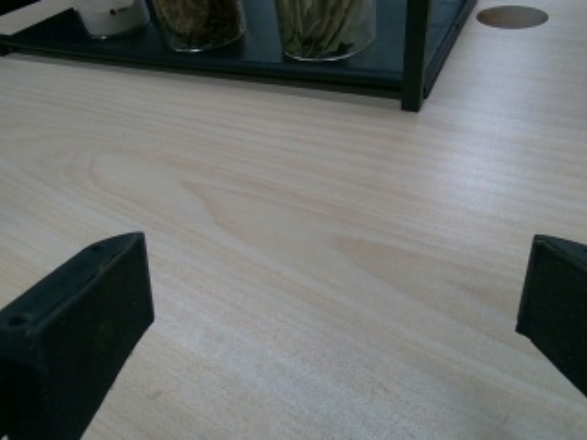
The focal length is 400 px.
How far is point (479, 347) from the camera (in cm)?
12.5
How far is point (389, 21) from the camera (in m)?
0.294
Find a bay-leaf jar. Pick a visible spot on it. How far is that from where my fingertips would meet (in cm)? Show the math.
Where the fingertips would meet: pixel (328, 250), depth ≈ 11.2 cm
Bay-leaf jar: pixel (200, 22), depth ≈ 28.4 cm
Ahead = object depth - fingertip depth = 28.4 - 11.2 = 17.2 cm
Right of the fingertips ≈ -7.7 cm
Down from the fingertips ≈ -15.1 cm
Total distance = √(ahead² + right² + down²) = √(17.2² + (-7.7)² + (-15.1)²) = 24.1 cm
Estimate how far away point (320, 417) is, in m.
0.116
